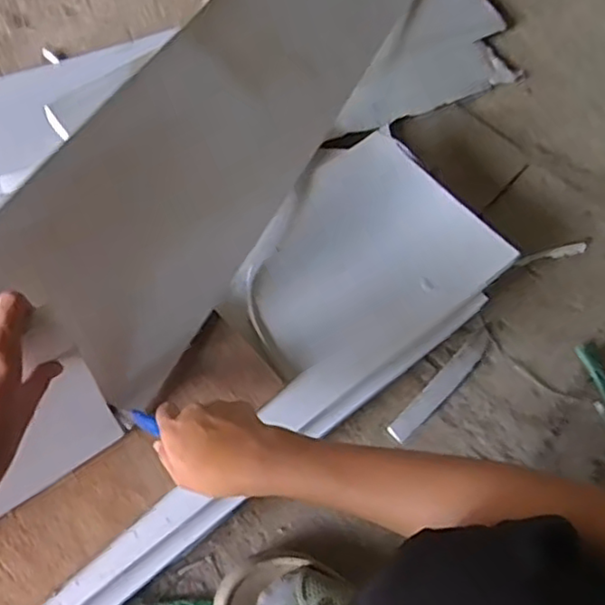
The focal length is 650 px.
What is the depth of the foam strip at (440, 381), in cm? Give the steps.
Endpoints: (489, 335), (393, 440)
Physical size: about 15.3 cm
Apparent size = sqrt((489 - 393)^2 + (440 - 335)^2) = 142 px
Depth = focal length * physical size / apparent size = 650 * 15.3 / 142 = 70.0 cm
